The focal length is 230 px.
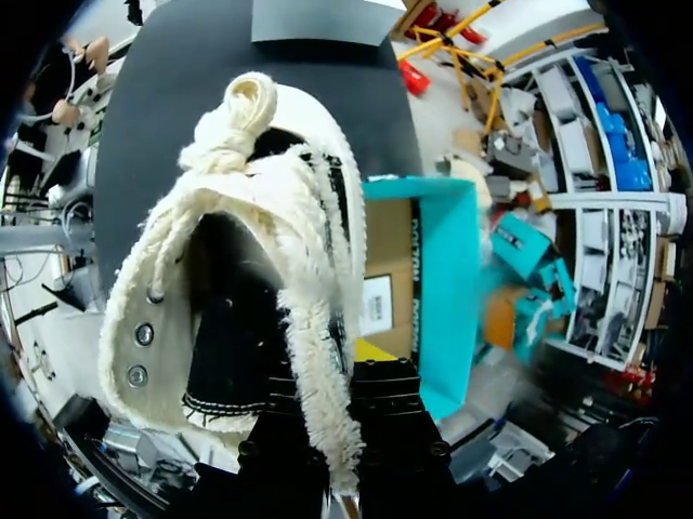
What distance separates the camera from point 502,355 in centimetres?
170.9

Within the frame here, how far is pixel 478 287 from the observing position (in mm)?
295

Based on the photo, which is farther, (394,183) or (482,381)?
(482,381)

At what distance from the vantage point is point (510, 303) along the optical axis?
40.27 inches

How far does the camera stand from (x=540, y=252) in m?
0.918

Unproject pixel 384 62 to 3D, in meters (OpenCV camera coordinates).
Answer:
(0.091, -0.446, 0.380)

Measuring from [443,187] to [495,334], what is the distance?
53.60 inches

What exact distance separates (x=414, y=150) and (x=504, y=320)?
47.71 inches

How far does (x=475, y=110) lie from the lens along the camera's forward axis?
1.400 metres

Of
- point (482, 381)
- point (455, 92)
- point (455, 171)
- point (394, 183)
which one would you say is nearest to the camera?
point (394, 183)

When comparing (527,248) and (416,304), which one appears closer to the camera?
(416,304)

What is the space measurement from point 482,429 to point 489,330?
2.270ft

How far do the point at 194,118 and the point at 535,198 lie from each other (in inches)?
71.77

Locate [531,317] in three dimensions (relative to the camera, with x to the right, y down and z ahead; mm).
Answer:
(984, 327, 884)

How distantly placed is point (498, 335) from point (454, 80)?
6.513 feet

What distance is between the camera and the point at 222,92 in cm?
29.4

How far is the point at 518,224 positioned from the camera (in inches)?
44.47

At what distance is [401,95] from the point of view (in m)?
0.400

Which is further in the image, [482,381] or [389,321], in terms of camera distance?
[482,381]

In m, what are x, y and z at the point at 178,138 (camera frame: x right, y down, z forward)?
(-0.293, -0.205, 0.281)

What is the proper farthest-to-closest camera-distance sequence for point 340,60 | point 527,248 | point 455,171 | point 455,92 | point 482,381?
point 482,381 → point 455,92 → point 455,171 → point 527,248 → point 340,60

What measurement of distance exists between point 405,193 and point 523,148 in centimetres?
153.2

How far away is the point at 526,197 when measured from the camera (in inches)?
50.76
